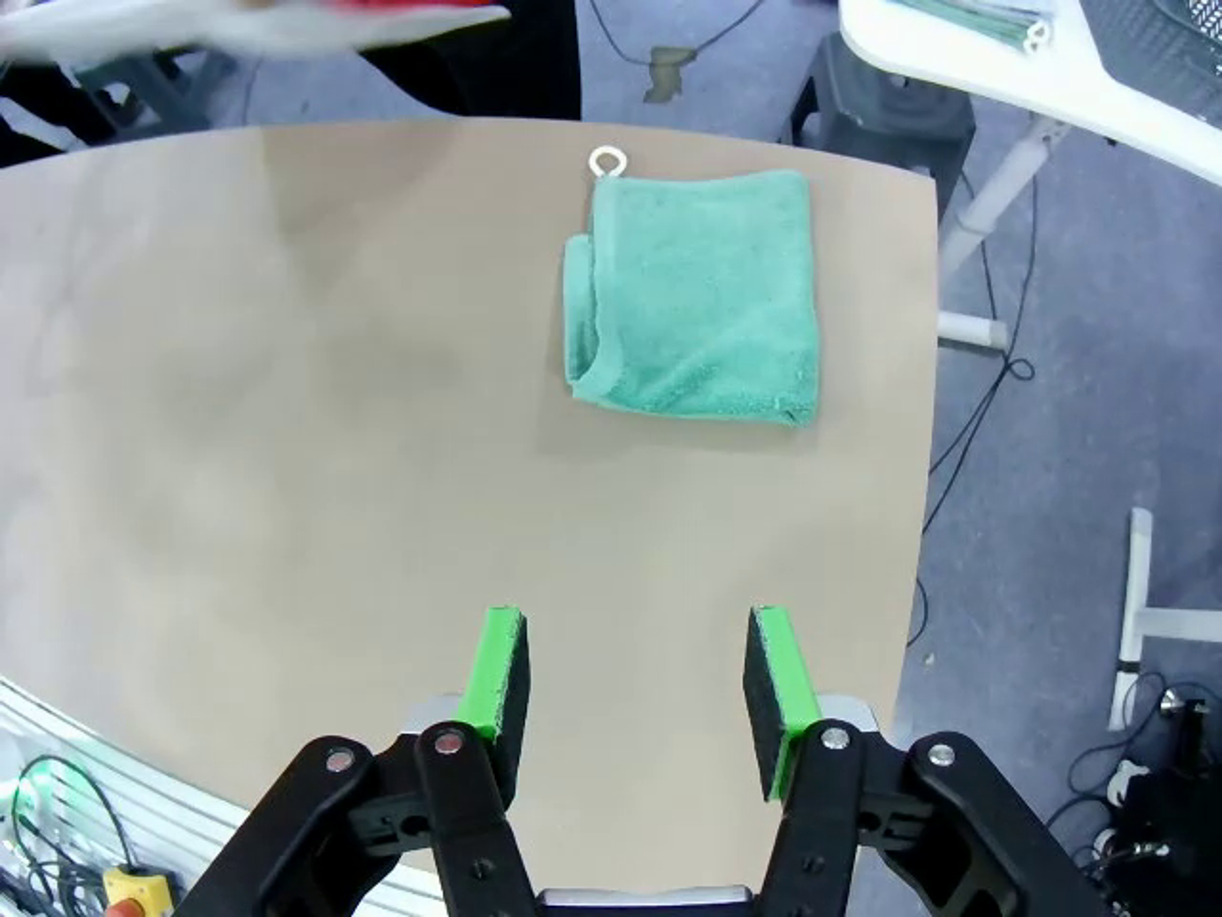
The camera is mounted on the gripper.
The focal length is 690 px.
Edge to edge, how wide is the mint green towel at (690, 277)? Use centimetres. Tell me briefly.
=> Width-wise, the mint green towel at (690, 277) comes in at 17.5 cm.
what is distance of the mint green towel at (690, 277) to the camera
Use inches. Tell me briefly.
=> The range from the camera to the mint green towel at (690, 277) is 18.7 in.
